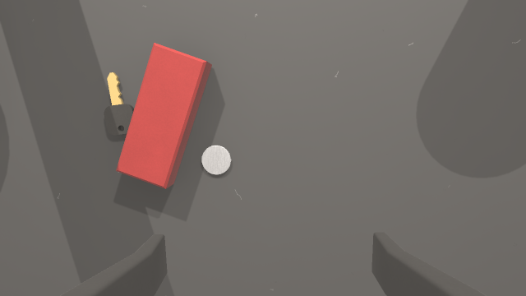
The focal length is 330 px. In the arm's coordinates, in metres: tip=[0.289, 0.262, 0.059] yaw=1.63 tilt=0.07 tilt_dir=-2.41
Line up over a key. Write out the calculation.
Key: at (117, 109)
Going straight down, the gripper lands at: (272, 209)
Offset right in the picture ~ -0.096 m
Offset up in the picture ~ 0.065 m
Picture right, in the arm's axes = (cos(yaw), sin(yaw)) = (cos(1.63), sin(1.63)) = (-0.059, 0.998)
Picture up, in the arm's axes = (-sin(yaw), cos(yaw)) = (-0.998, -0.059)
Move = offset right * picture right + offset up * picture up = -0.096 * (-0.059, 0.998) + 0.065 * (-0.998, -0.059) = (-0.059, -0.100) m
Goal = tip + move = (0.289, 0.262) + (-0.059, -0.100) = (0.230, 0.162) m
Length of the move = sqrt((-0.059)**2 + (-0.100)**2) = 0.116 m
Already lined up (within 0.02 m)? 0.116 >= 0.02, so no
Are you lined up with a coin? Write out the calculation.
Coin: at (216, 159)
Going straight down, the gripper lands at: (272, 209)
Offset right in the picture ~ -0.035 m
Offset up in the picture ~ 0.032 m
Picture right, in the arm's axes = (cos(yaw), sin(yaw)) = (cos(1.63), sin(1.63)) = (-0.059, 0.998)
Picture up, in the arm's axes = (-sin(yaw), cos(yaw)) = (-0.998, -0.059)
Move = offset right * picture right + offset up * picture up = -0.035 * (-0.059, 0.998) + 0.032 * (-0.998, -0.059) = (-0.030, -0.037) m
Goal = tip + move = (0.289, 0.262) + (-0.030, -0.037) = (0.259, 0.225) m
Length of the move = sqrt((-0.030)**2 + (-0.037)**2) = 0.048 m
Lined up (within 0.02 m)? 0.048 >= 0.02, so no
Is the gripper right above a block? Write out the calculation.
Block: at (163, 116)
Going straight down, the gripper lands at: (272, 209)
Offset right in the picture ~ -0.062 m
Offset up in the picture ~ 0.061 m
Picture right, in the arm's axes = (cos(yaw), sin(yaw)) = (cos(1.63), sin(1.63)) = (-0.059, 0.998)
Picture up, in the arm's axes = (-sin(yaw), cos(yaw)) = (-0.998, -0.059)
Move = offset right * picture right + offset up * picture up = -0.062 * (-0.059, 0.998) + 0.061 * (-0.998, -0.059) = (-0.057, -0.065) m
Goal = tip + move = (0.289, 0.262) + (-0.057, -0.065) = (0.232, 0.197) m
Length of the move = sqrt((-0.057)**2 + (-0.065)**2) = 0.086 m
Lined up (within 0.02 m)? 0.086 >= 0.02, so no
